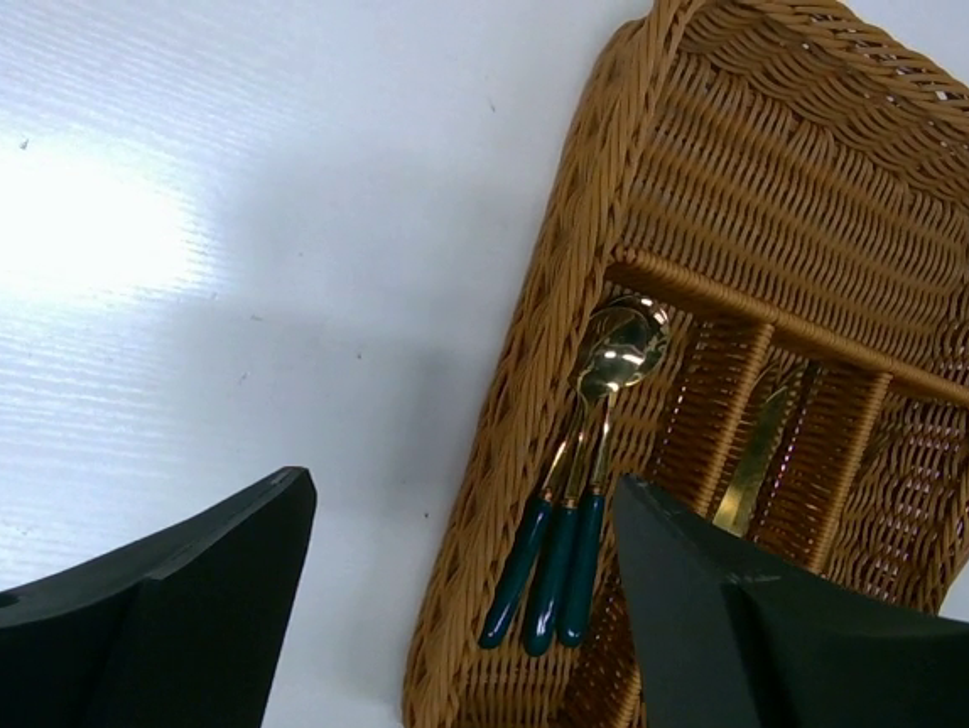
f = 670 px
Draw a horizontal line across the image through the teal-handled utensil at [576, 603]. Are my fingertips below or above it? Above
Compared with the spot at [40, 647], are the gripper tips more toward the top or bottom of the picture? Top
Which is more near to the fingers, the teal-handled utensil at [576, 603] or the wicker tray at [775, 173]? The teal-handled utensil
